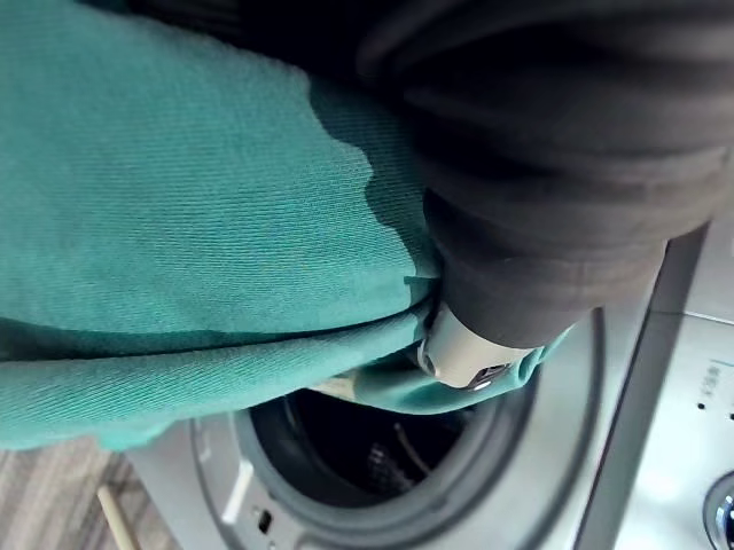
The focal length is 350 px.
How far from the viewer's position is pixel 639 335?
0.200 m

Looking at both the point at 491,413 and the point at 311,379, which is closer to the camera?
the point at 311,379

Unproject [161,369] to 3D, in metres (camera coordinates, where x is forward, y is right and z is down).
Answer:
(0.072, -0.045, 0.017)

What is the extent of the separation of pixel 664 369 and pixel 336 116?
21.9 centimetres

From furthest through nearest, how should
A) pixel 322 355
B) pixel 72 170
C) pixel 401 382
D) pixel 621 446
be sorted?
pixel 621 446, pixel 401 382, pixel 322 355, pixel 72 170

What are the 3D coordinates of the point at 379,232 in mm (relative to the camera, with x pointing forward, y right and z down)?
(72, 1, -11)

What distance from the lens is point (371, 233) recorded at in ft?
0.235

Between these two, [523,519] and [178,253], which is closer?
[178,253]

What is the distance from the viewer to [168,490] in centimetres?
42.7

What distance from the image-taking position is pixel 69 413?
0.069 metres

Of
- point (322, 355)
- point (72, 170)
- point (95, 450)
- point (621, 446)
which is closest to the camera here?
point (72, 170)

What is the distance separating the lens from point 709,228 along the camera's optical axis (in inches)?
7.56

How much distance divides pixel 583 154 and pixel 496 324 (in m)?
0.038

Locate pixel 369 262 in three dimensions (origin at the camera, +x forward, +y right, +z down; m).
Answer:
(0.074, -0.001, -0.005)

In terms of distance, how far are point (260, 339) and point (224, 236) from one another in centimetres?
2.5

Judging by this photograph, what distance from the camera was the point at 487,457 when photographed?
0.777 feet

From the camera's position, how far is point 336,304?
78mm

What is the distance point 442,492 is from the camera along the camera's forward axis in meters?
0.251

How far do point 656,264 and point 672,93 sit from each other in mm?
37

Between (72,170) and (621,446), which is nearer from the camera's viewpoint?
(72,170)

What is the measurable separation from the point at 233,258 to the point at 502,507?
0.238 meters

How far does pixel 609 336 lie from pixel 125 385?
23.7cm

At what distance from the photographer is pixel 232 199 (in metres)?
0.061
